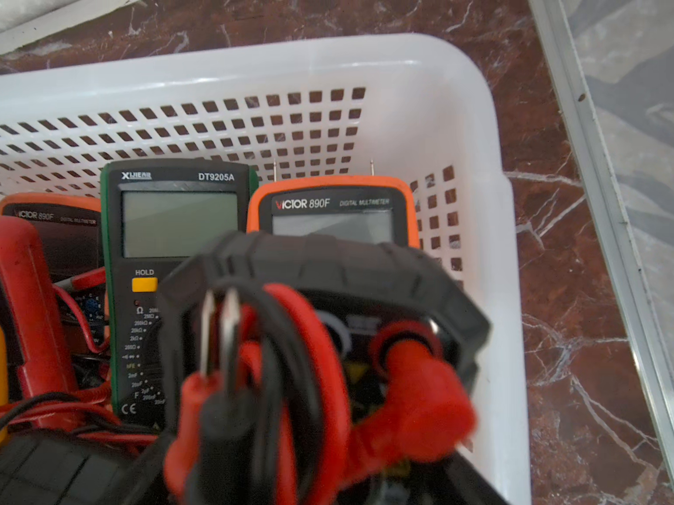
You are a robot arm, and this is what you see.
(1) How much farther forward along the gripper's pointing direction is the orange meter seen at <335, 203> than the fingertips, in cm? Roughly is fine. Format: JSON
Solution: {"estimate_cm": 7}
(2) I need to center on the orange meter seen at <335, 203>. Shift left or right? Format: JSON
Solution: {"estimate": "right"}
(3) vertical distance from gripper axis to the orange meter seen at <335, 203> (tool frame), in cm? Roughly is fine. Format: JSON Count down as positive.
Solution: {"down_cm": -5}
